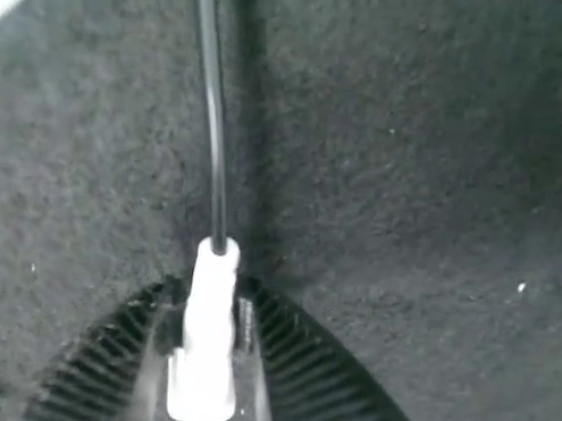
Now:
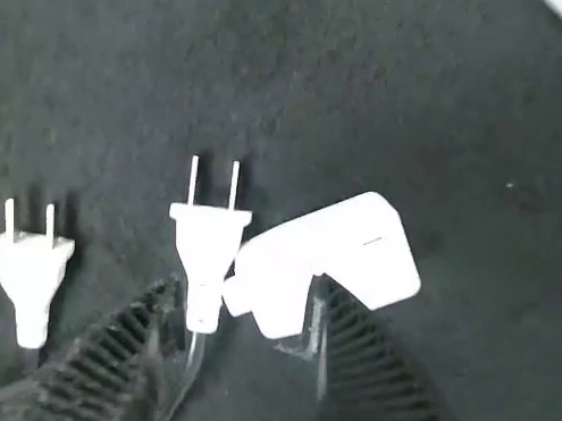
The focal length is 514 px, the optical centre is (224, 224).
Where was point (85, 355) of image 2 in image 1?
on the gripper
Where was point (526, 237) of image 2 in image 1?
out of view
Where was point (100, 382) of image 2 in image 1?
on the gripper
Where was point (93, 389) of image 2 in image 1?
on the gripper
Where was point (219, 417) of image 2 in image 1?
out of view
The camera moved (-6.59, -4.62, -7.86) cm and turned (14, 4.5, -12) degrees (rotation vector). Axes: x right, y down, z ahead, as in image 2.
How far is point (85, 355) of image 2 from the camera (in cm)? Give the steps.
Match in image 1: it moves with the camera, so can't triangulate
Depth ≈ 9.8 cm
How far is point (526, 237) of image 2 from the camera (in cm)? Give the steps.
Match in image 1: out of view, so can't triangulate
Depth ≈ 16.1 cm
